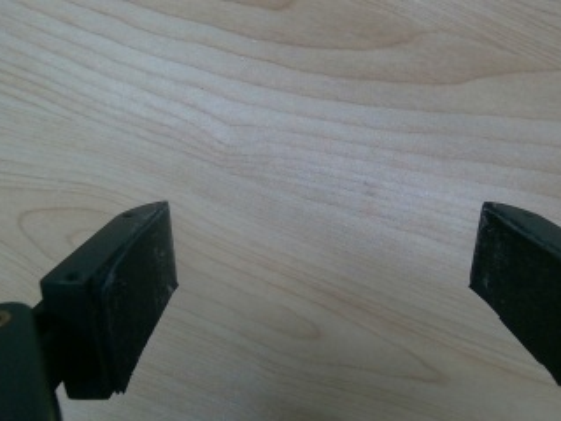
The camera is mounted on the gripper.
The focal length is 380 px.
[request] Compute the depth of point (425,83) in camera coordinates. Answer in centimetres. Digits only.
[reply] 15.1
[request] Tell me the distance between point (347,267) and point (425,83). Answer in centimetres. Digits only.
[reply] 8.1
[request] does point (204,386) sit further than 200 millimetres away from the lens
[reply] No.
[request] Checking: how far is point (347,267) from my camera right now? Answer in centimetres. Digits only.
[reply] 14.5
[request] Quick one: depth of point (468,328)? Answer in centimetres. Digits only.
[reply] 14.0
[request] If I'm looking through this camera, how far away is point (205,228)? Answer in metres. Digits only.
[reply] 0.150
